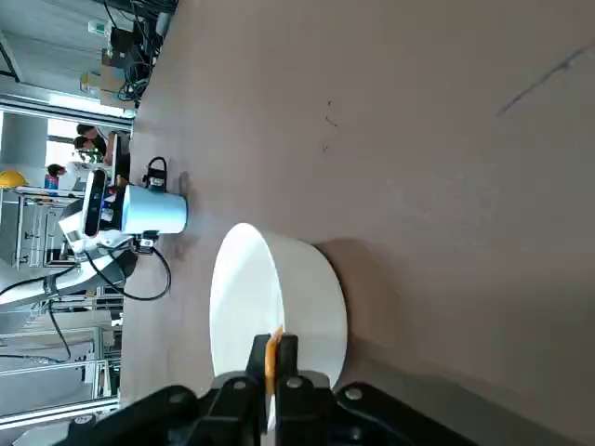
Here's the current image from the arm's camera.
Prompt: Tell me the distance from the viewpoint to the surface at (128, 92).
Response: 1253 mm

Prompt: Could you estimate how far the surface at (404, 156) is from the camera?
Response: 168 mm

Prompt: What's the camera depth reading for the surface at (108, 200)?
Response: 627 mm

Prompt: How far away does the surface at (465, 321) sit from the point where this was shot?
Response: 136 mm

